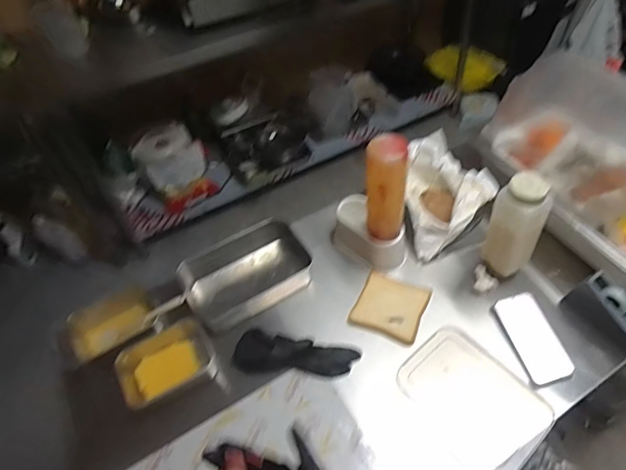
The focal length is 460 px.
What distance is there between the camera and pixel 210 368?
2.567 ft

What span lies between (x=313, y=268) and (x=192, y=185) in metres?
1.609

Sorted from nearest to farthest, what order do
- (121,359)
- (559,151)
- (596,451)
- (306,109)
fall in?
(121,359)
(559,151)
(596,451)
(306,109)

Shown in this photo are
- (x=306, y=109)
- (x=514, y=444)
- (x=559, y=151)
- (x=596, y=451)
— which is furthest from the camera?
(x=306, y=109)

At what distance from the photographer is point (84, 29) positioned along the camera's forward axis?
2285 mm

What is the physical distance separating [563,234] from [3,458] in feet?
6.891

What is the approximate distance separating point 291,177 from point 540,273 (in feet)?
5.826

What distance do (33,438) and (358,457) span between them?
174.6 cm

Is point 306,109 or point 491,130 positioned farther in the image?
point 306,109

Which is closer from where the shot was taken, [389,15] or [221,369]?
[221,369]

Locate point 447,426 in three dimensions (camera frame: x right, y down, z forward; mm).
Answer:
(217, 306, 715)

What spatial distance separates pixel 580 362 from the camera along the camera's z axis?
74.5 centimetres

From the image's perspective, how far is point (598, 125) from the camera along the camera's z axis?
0.887 metres

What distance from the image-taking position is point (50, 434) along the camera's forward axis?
6.329 ft

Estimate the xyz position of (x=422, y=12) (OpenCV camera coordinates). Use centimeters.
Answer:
(61.8, -124.6, 251.5)

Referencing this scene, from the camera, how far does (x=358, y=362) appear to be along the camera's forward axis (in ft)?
2.601

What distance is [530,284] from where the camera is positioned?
853 millimetres

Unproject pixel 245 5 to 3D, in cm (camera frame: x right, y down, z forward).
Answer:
(-24.7, -87.8, 180.6)

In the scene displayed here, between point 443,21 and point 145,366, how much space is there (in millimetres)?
2412

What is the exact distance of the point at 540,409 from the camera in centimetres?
70.6

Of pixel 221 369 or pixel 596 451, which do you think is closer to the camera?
pixel 221 369

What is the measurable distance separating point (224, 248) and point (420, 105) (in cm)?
208.0

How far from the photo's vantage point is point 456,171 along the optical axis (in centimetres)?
99.6
